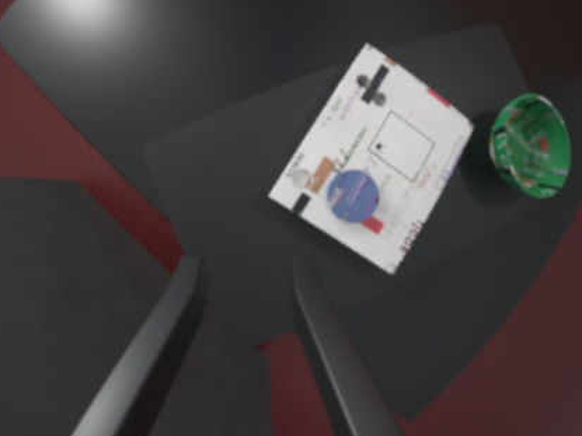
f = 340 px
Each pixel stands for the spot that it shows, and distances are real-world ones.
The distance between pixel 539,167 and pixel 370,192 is 0.276 m.
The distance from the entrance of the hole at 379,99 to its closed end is 0.020 m.
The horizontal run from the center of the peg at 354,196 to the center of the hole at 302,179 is 0.055 m.
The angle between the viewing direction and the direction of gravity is 7 degrees.
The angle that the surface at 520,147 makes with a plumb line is 89 degrees.
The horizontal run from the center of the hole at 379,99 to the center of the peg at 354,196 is 0.109 m.
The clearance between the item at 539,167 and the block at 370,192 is 0.032 m.
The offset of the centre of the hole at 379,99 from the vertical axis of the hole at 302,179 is 0.122 m.
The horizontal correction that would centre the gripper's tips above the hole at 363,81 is 0.188 m.
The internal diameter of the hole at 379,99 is 0.017 m.
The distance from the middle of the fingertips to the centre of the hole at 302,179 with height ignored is 0.063 m.
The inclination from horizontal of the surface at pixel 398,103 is 0 degrees.
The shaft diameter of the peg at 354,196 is 0.054 m.
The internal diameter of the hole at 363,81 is 0.016 m.
